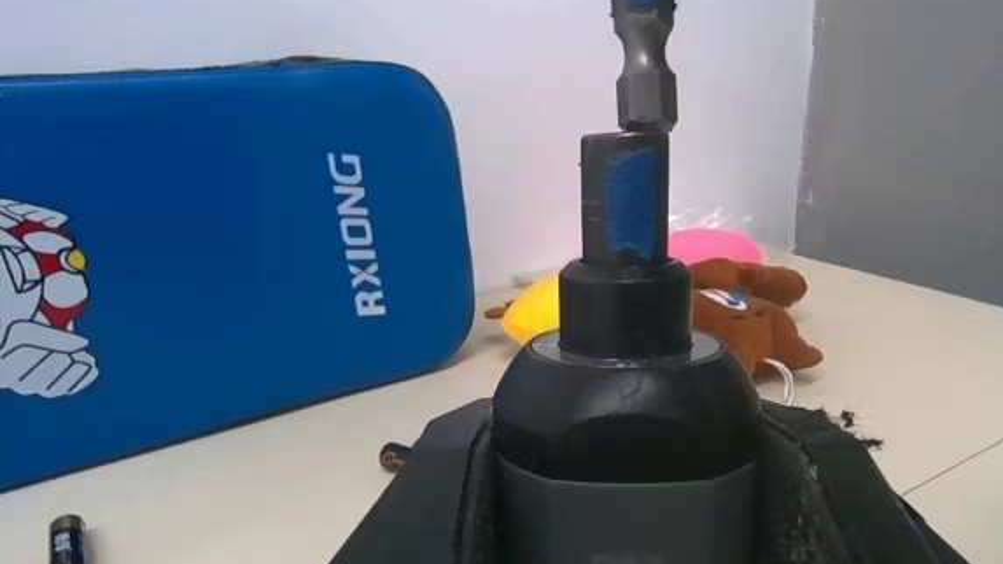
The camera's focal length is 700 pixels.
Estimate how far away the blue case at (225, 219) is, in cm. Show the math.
Actual size ≈ 19.4 cm
Edge pixels: (217, 69), (238, 422)
Size in the image = √((238 - 217)² + (422 - 69)²) = 354 px
Depth = focal length · actual size / size in the image = 700 · 19.4 / 354 = 38.4 cm
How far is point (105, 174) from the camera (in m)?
0.335
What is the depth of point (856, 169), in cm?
75.4
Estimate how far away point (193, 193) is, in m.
0.357
